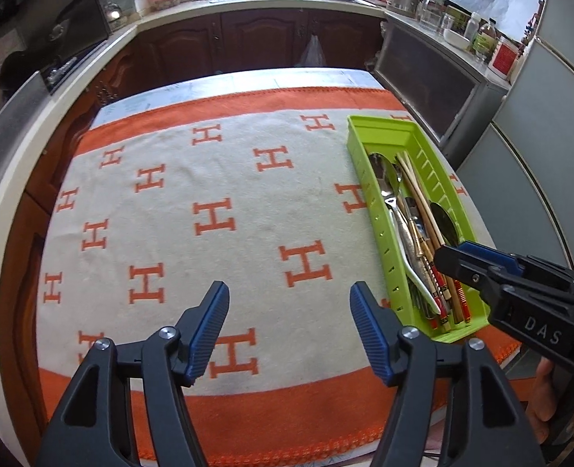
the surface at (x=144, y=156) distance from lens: 0.31 metres
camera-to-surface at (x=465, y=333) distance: 0.16 metres
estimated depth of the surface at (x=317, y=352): 0.21 metres
